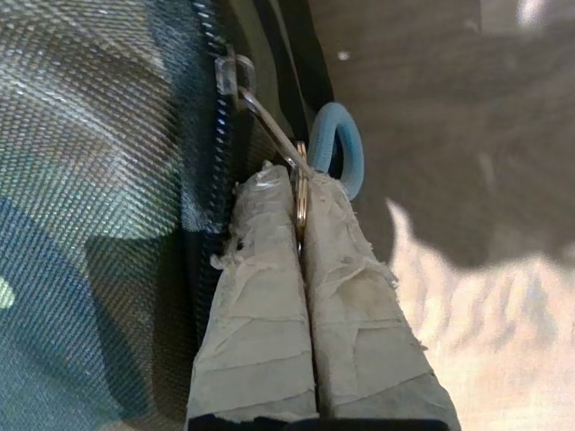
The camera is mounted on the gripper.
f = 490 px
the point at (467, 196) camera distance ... 27.5 cm
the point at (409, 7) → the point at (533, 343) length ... 22.8 cm
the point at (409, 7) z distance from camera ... 22.6 cm
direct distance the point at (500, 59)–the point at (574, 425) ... 27.6 cm
